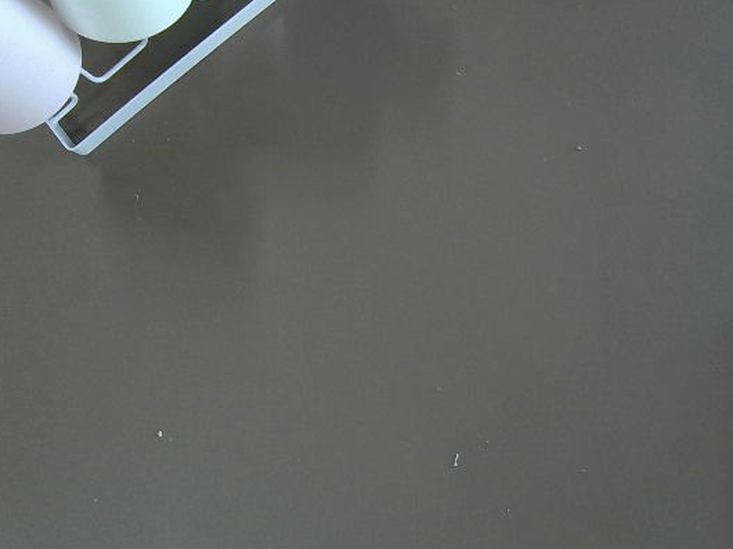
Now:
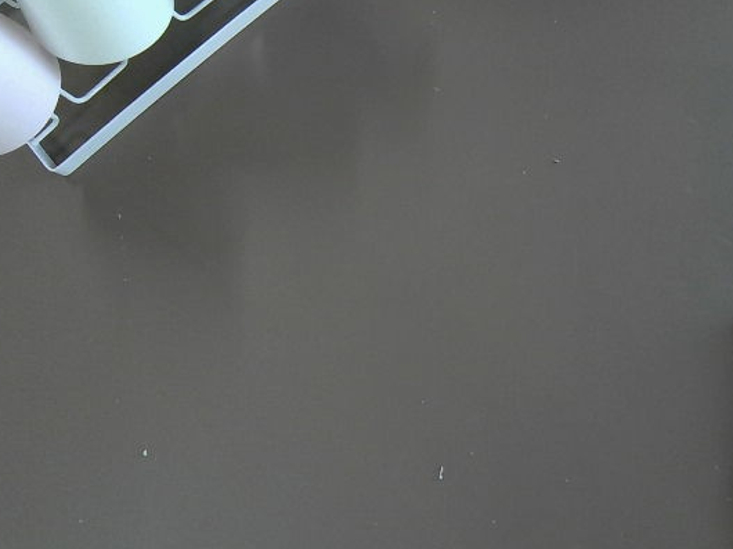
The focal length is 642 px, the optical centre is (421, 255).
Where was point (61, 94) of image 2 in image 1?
[81, 73]
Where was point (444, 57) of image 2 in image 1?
[467, 41]
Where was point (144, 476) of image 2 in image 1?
[159, 457]
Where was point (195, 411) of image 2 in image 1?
[211, 393]
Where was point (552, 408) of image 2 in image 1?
[569, 398]
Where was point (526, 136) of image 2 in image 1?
[548, 122]
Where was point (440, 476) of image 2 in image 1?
[455, 463]
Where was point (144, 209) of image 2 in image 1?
[162, 190]
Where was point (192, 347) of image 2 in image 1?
[209, 330]
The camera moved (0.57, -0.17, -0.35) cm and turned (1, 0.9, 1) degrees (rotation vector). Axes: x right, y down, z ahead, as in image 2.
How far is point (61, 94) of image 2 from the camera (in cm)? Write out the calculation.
Match in image 1: (81, 73)
Lens distortion: small
Without the rotation = (81, 73) rotated by (-1, -0.9, -1) degrees = (67, 90)
Parallax in x = 67 − 61 = 6 px, too small to triangulate
Depth ≈ 42.9 cm
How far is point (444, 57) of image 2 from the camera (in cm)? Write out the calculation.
Match in image 1: (467, 41)
Lens distortion: small
Without the rotation = (467, 41) rotated by (-1, -0.9, -1) degrees = (453, 53)
Parallax in x = 453 − 444 = 9 px, too small to triangulate
Depth ≈ 42.1 cm
